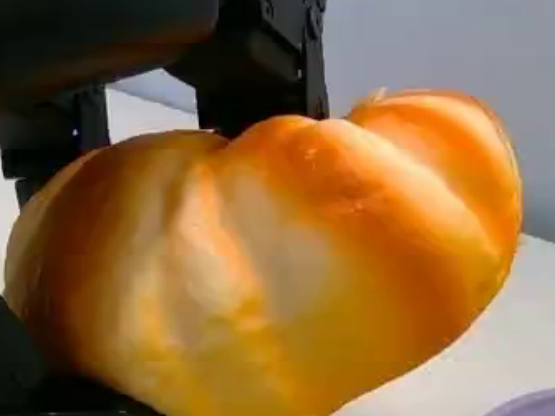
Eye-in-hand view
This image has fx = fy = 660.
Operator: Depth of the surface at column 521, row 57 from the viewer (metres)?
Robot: Roughly 0.453 metres.
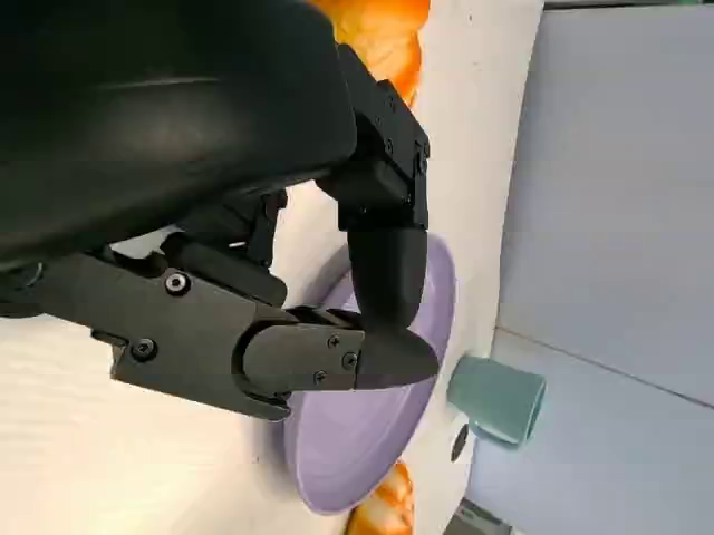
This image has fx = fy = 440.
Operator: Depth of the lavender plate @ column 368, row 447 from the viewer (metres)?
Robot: Roughly 0.366 metres.
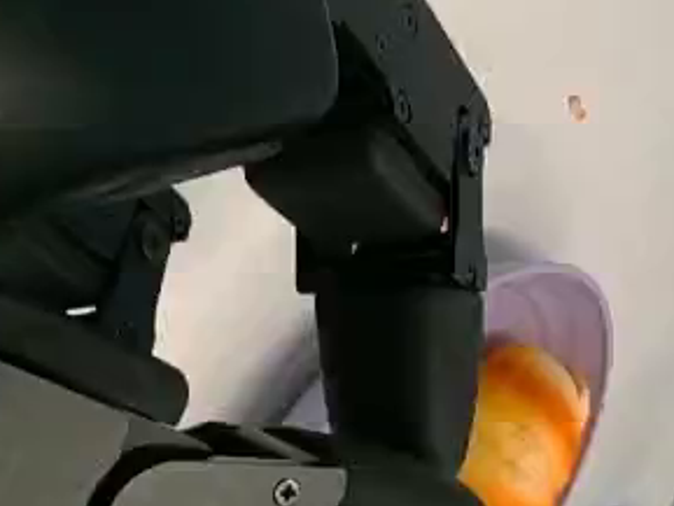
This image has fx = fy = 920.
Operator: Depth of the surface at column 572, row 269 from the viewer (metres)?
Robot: Roughly 0.323 metres.
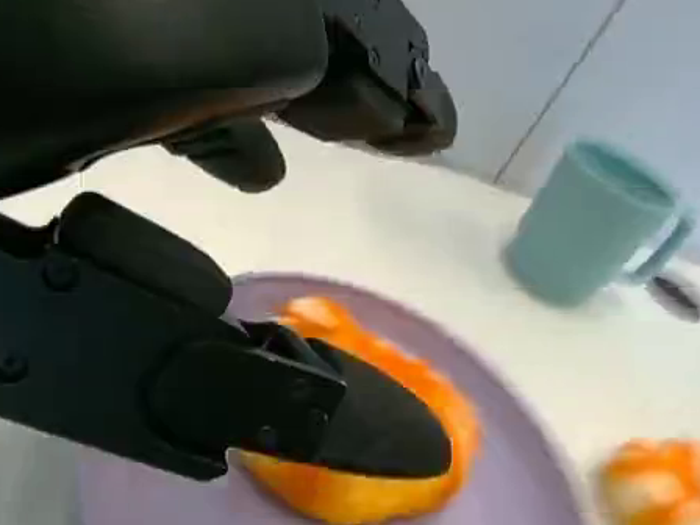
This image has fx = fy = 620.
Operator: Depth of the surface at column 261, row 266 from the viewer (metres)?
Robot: Roughly 0.346 metres.
